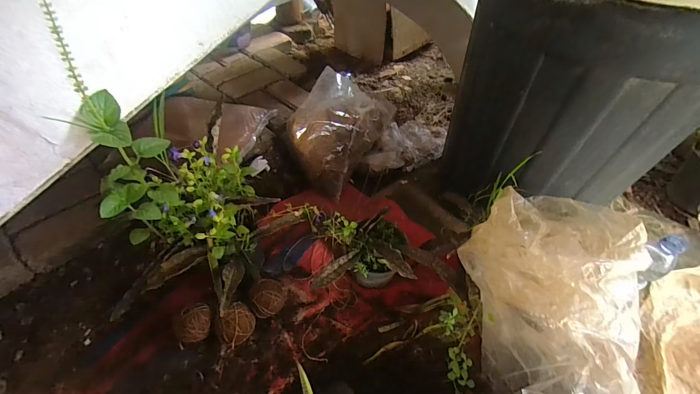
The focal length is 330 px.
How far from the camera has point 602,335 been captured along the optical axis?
0.41 m

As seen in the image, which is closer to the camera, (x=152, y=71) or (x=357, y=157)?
(x=152, y=71)

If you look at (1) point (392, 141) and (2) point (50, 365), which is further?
(1) point (392, 141)

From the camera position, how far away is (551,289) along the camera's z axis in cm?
44.6

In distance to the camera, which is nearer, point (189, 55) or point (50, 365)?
point (189, 55)

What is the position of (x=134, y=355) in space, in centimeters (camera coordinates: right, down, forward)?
(-40.0, 29.5, 62.0)

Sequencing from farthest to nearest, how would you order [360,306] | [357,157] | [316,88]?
[357,157]
[316,88]
[360,306]

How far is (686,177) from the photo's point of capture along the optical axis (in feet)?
2.97

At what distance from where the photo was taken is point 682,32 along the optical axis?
38.9cm

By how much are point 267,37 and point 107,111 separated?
40.71 inches

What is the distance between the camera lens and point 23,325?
667 mm

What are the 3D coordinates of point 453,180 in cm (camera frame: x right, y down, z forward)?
(24.7, -3.9, 79.7)

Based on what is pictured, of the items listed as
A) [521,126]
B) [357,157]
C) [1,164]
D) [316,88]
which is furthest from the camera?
[357,157]

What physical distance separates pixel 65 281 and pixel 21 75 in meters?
0.49

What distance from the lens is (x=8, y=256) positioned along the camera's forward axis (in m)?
0.70

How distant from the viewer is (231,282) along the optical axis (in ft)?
1.85

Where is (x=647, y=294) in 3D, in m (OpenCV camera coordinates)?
(0.652, 0.213, 0.730)

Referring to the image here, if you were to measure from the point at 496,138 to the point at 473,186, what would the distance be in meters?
0.13

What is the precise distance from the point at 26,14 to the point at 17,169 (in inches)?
7.67

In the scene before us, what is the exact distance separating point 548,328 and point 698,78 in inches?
15.02

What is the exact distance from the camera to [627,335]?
40.3 cm

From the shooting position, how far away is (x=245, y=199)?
0.61 m

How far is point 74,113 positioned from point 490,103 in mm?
668
